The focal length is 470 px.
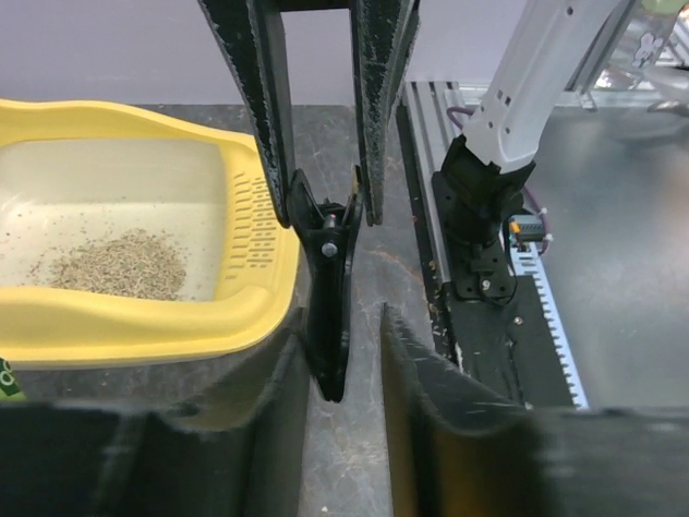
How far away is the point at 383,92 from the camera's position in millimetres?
127

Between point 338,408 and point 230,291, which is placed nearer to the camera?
point 230,291

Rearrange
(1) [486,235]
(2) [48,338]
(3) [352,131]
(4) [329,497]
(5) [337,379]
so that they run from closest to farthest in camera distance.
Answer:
(5) [337,379], (2) [48,338], (4) [329,497], (1) [486,235], (3) [352,131]

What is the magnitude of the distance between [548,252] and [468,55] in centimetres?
35.4

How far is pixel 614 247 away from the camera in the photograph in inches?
23.67

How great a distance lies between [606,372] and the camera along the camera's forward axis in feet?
1.658

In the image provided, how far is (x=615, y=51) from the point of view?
75.6cm

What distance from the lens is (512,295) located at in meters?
0.547

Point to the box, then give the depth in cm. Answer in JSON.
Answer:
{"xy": [79, 323], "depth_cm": 38.3}

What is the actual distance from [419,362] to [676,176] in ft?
2.517

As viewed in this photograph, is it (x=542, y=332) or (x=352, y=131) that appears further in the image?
(x=352, y=131)

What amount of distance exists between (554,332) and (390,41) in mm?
487

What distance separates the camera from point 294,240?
48.2 cm

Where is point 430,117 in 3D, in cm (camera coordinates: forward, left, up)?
(72.9, -13.3, 22.0)

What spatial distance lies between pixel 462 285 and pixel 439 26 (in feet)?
1.343

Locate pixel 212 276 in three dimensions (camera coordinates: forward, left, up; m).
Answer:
(0.548, 0.153, -0.021)

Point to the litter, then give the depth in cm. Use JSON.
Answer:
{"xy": [117, 265], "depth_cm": 53.4}

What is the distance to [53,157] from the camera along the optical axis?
0.553 m

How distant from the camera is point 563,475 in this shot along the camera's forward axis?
31 millimetres
